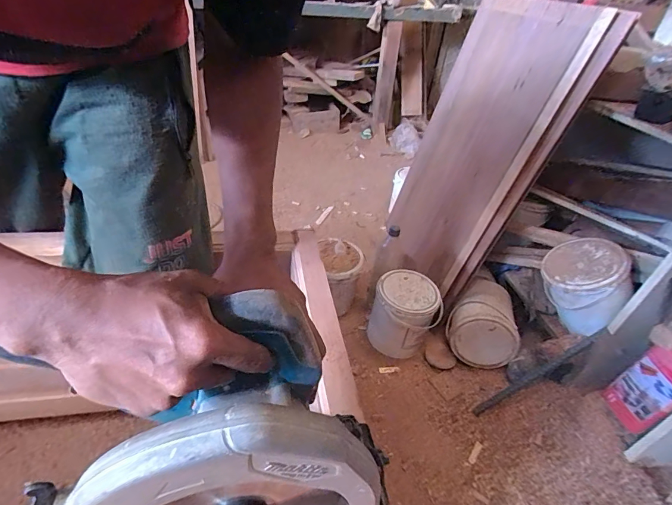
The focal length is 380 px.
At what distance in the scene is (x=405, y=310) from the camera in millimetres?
1062

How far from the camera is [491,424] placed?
1026mm

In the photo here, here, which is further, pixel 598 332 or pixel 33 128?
pixel 598 332

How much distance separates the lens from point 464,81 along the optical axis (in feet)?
4.261

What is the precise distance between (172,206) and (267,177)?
188 mm

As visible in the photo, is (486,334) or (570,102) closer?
(570,102)

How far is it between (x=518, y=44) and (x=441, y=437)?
1.068m

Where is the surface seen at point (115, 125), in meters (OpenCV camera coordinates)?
(-0.259, -0.149, 0.444)

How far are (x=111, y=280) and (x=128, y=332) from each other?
3.5 cm

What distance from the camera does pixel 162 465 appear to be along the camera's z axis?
20.2 cm

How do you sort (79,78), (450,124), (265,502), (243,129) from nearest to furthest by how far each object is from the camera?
(265,502)
(243,129)
(79,78)
(450,124)

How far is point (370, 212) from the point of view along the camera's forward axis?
1934 millimetres

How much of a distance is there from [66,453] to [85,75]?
0.854m

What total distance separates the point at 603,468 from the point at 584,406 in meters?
0.137

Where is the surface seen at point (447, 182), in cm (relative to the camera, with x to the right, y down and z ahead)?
(37.6, -23.6, 129.4)

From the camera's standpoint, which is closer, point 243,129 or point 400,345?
point 243,129

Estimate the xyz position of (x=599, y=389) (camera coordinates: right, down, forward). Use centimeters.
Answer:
(66.7, 34.7, 98.3)

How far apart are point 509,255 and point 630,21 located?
70.7cm

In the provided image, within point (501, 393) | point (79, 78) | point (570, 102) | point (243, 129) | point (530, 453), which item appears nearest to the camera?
point (243, 129)

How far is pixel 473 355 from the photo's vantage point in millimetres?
1122

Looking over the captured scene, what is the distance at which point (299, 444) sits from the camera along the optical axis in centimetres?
22.1

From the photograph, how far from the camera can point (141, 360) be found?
0.220 metres

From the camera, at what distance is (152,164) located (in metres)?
0.471
